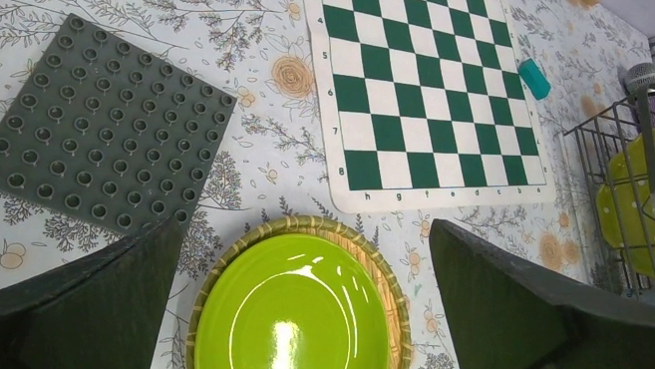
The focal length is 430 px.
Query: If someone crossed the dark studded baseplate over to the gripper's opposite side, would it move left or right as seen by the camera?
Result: Right.
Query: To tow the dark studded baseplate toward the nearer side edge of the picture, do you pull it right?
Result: No.
